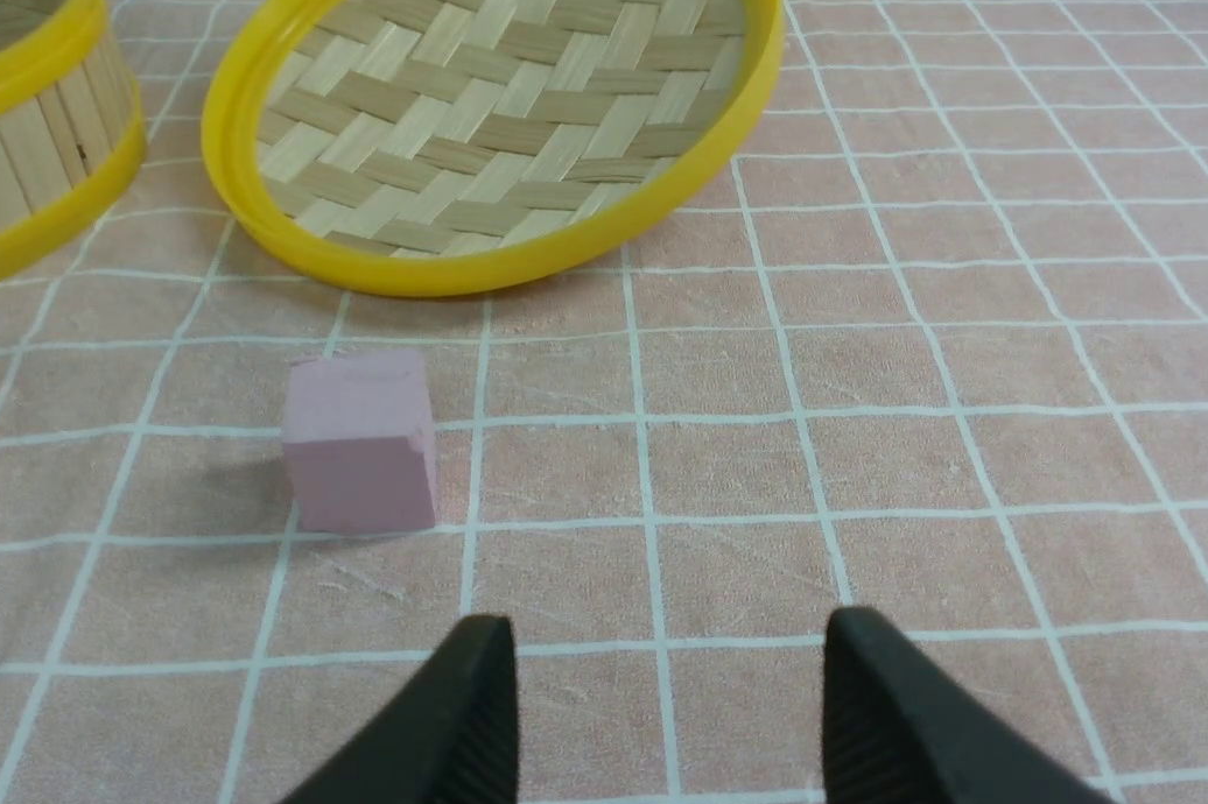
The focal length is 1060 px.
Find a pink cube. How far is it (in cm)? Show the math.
Pixel: (360, 428)
Edges: (351, 357), (366, 533)
Apparent size = √((366 - 351)² + (533 - 357)²) = 177 px
Real size ≈ 4.7 cm
Depth = focal length · real size / apparent size = 1060 · 4.7 / 177 = 28.1 cm
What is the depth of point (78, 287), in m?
0.362
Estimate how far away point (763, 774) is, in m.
0.234
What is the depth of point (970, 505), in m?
0.292
